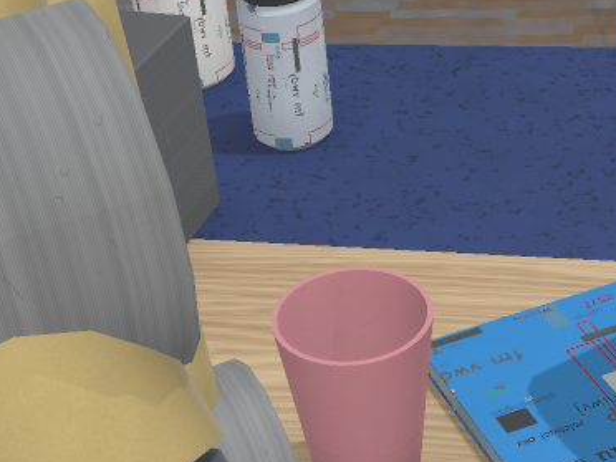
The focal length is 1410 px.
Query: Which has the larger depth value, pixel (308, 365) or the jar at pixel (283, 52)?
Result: The jar at pixel (283, 52).
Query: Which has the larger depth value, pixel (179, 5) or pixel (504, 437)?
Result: Pixel (179, 5).
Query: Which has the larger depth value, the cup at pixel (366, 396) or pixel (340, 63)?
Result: Pixel (340, 63).
